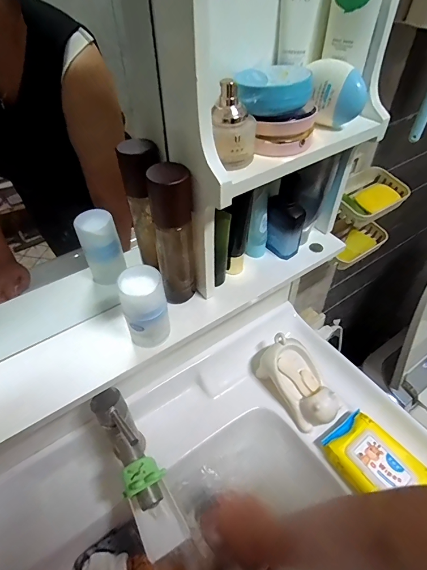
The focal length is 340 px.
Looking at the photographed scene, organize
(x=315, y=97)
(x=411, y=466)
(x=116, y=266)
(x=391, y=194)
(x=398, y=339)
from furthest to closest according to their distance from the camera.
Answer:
(x=398, y=339)
(x=391, y=194)
(x=411, y=466)
(x=116, y=266)
(x=315, y=97)

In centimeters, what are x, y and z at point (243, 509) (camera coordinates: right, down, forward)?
(4.5, 33.5, 51.5)

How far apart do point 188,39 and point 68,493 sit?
2.049ft

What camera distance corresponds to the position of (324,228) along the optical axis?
0.53 metres

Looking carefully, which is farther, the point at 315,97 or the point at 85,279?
the point at 85,279

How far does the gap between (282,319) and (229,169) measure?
444mm

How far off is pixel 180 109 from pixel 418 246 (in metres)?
1.22

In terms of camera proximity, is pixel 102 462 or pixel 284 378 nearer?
pixel 102 462

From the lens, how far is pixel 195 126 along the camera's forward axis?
0.29 m

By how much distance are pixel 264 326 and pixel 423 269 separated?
3.039 feet

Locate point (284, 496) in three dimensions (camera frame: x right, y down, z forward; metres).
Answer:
(0.123, 0.367, 0.598)

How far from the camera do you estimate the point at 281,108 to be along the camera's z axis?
1.046ft

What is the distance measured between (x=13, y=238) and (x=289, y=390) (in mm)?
2165

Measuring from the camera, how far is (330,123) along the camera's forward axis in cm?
37.3

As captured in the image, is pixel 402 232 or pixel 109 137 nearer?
pixel 109 137

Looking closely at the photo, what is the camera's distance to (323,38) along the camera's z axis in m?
0.37

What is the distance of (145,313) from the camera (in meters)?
0.36

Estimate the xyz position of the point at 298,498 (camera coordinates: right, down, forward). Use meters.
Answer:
(0.145, 0.365, 0.590)

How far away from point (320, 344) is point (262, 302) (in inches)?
6.30

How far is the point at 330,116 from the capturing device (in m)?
0.37

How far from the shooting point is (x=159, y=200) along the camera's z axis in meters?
0.33

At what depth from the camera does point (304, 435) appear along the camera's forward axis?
1.922 ft

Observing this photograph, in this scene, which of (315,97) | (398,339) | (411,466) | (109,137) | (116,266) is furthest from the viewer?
(398,339)
